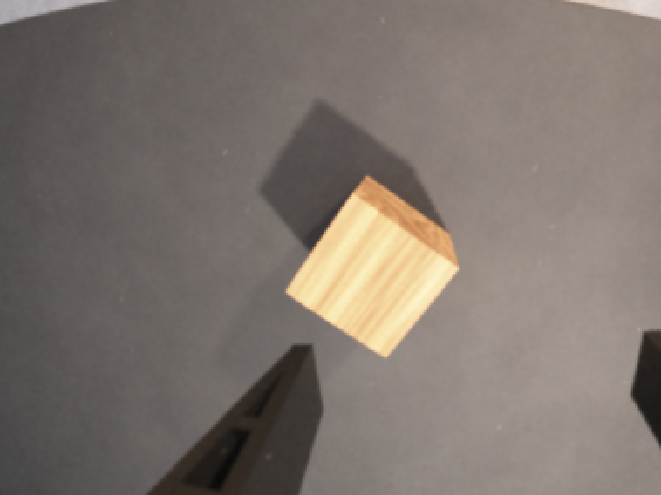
Q1. Let me know the depth of the spot at 527,133.
A) 14.6 centimeters B) 36.3 centimeters C) 23.0 centimeters D) 57.3 centimeters
A1. C) 23.0 centimeters

Q2. Is it more than 40 centimeters from the camera to the block at 375,267?
A) Yes B) No
A2. B) No

Q3. what is distance of the spot at 545,135 to the camera
A) 46.5 centimeters B) 22.8 centimeters
A3. B) 22.8 centimeters

Q4. how much behind the spot at 67,30 is the spot at 124,330
A) 3.8 centimeters B) 5.7 centimeters
A4. B) 5.7 centimeters

Q5. Depth comparison between the spot at 646,478 and the spot at 382,150: which is farther?
A) the spot at 646,478 B) the spot at 382,150
A5. A) the spot at 646,478

Q6. Distance of the spot at 197,185 from camera < 20 centimeters?
A) No B) Yes
A6. A) No

